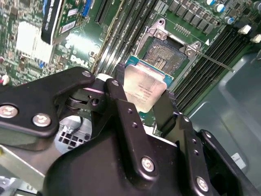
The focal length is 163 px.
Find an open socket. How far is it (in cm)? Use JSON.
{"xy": [168, 55], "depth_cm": 21.6}
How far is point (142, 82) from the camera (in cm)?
14.5
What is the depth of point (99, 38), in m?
0.210
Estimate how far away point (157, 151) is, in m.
0.080
